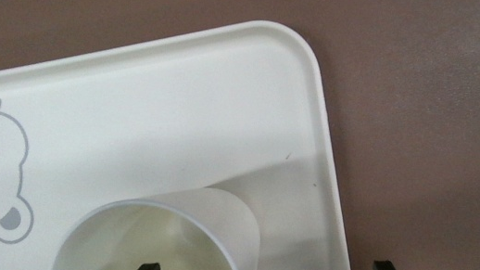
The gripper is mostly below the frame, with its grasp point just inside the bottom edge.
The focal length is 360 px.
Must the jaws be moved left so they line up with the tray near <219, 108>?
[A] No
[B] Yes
B
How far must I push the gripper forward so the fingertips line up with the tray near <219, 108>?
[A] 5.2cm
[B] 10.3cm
A
